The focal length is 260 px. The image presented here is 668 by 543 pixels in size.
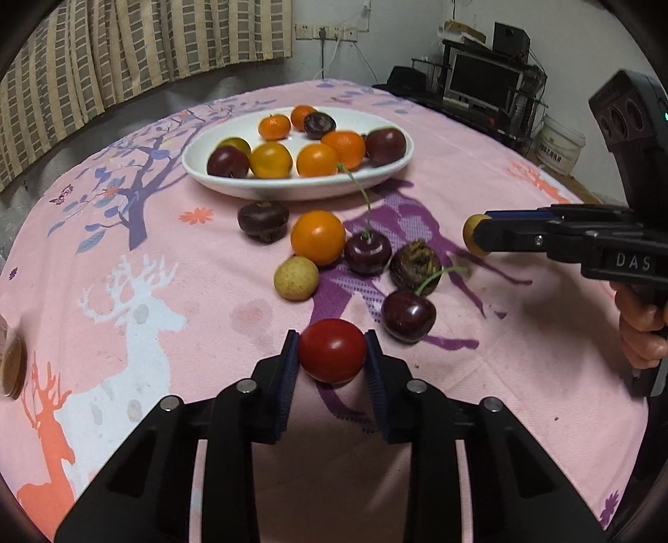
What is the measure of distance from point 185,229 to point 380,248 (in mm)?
156

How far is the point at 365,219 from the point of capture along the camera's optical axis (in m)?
0.201

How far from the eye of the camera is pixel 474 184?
0.250 meters

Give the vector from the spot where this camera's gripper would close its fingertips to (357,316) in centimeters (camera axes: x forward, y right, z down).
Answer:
(1.5, 1.6, -1.1)

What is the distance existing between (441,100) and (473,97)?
316mm

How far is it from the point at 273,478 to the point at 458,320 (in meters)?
0.135

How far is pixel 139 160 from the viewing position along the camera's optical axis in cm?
29.9

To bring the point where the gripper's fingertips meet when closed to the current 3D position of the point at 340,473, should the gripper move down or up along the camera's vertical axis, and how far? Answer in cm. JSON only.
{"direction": "down", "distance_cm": 5.4}

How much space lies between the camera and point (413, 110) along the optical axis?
1.357ft

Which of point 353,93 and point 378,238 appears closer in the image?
point 378,238

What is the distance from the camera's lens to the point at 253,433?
0.064 m

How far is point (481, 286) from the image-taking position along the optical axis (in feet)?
0.526

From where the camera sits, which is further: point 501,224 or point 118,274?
point 118,274

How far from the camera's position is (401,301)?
127mm

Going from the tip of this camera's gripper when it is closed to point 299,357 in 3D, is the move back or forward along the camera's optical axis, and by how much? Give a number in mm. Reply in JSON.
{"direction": "back", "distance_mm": 20}

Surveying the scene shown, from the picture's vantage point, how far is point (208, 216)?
20.1 centimetres

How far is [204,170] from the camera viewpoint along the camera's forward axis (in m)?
0.229

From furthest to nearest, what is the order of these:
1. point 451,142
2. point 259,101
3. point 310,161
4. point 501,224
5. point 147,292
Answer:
1. point 259,101
2. point 451,142
3. point 310,161
4. point 147,292
5. point 501,224

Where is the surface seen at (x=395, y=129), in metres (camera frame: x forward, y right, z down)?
(0.217, 0.063, -0.142)

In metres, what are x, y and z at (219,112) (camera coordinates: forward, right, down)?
(0.429, -0.235, -0.346)

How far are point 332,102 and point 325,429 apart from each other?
56.1 centimetres

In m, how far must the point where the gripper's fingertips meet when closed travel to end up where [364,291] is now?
0.043

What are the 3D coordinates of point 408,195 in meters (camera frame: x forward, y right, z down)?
(0.227, 0.074, -0.075)

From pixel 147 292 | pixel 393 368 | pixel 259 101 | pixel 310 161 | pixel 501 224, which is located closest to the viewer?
pixel 393 368

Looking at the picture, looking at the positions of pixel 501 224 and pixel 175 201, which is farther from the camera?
pixel 175 201

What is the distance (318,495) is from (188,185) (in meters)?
0.292

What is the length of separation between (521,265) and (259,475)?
23.3 centimetres
